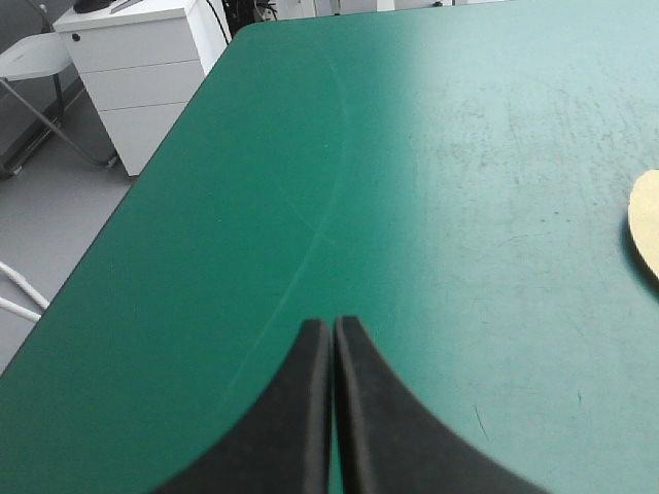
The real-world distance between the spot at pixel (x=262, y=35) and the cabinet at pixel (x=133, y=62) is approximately 126 centimetres.
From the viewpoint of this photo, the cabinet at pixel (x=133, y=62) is 180 centimetres away.
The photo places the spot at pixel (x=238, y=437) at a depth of 7 centimetres.
